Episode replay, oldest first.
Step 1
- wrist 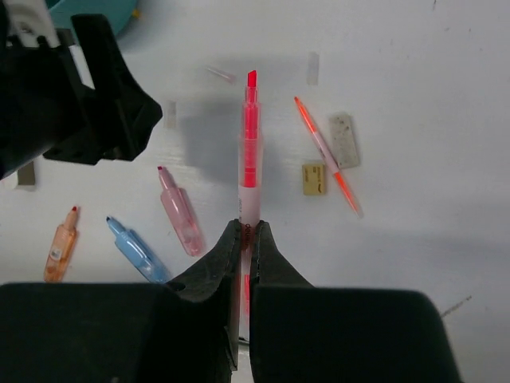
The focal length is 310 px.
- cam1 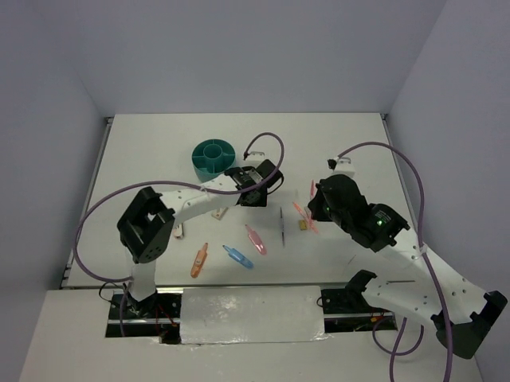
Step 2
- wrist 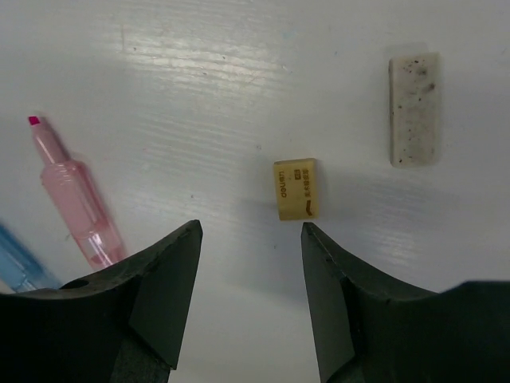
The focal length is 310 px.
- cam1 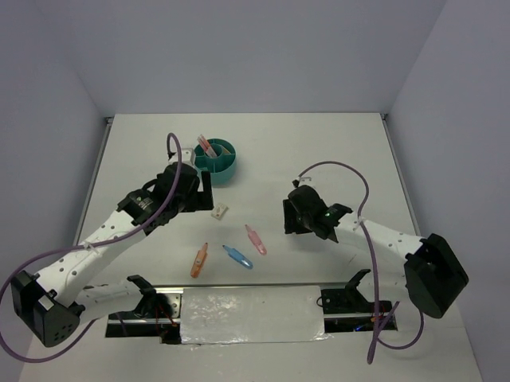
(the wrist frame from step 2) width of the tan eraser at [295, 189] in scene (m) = 0.022
